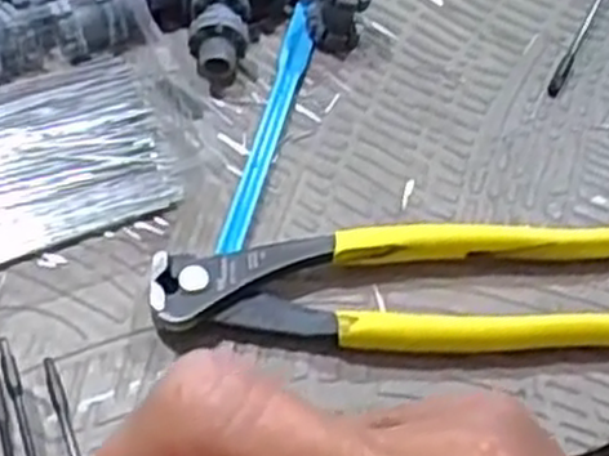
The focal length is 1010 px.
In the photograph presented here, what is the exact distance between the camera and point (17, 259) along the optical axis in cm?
35.2

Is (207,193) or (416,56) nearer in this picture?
(207,193)

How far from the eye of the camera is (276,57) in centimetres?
40.3

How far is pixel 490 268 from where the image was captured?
349 millimetres

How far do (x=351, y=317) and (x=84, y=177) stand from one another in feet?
0.382

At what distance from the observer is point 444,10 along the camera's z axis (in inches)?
16.67

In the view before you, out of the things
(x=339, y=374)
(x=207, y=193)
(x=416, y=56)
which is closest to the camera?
(x=339, y=374)

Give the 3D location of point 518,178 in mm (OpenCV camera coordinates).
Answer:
(80, -19, 377)

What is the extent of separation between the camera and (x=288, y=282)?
1.146 feet

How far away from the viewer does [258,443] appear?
135 millimetres

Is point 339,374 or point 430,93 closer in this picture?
point 339,374

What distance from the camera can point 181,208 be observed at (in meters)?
0.366

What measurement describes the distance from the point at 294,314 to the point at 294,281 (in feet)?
0.060

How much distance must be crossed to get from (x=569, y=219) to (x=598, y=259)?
0.062 feet

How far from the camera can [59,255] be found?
353 mm

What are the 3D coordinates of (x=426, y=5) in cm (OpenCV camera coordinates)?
(5.1, -9.3, 42.5)

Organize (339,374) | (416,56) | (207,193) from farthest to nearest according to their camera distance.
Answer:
(416,56)
(207,193)
(339,374)

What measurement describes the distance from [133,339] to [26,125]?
0.101 meters

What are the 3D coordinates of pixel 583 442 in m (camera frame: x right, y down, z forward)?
(0.088, 0.068, 0.320)

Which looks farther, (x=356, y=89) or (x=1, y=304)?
(x=356, y=89)

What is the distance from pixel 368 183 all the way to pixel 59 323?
0.122m

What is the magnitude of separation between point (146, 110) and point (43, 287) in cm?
8.5

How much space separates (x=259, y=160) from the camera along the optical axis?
372 millimetres
